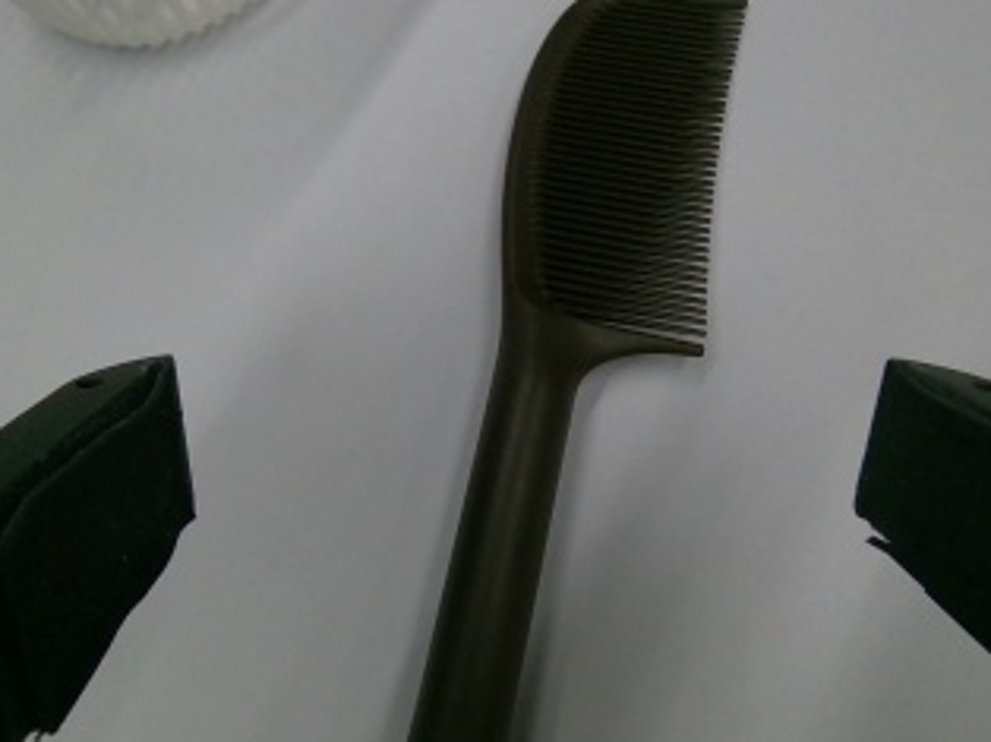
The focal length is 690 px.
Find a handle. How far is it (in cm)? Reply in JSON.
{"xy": [468, 686], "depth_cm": 13.0}
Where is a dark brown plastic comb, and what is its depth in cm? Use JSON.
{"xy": [613, 149], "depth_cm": 16.6}
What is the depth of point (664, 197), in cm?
16.3
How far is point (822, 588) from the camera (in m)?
0.14
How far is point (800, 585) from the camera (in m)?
0.14
